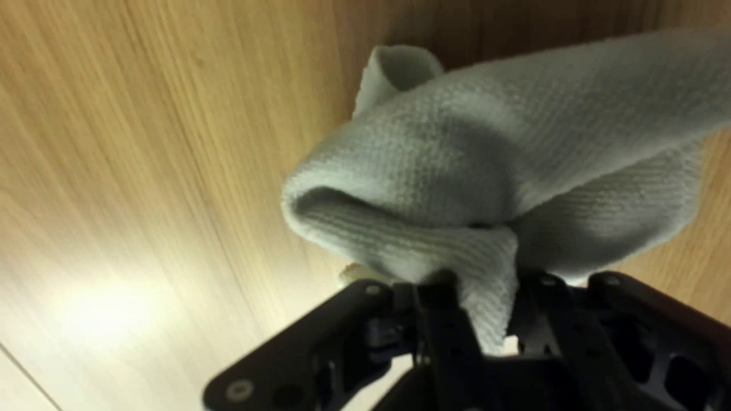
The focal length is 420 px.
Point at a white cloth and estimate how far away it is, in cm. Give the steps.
Pixel: (423, 165)
Endpoints: (282, 209), (699, 185)
Span in the image = √((699 − 282)² + (209 − 185)²) = 418 px
Real span ≈ 13.1 cm
Depth = focal length × real span / span in the image = 420 × 13.1 / 418 = 13.2 cm
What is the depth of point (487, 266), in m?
0.119
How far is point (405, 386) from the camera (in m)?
0.088
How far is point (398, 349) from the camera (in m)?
0.125
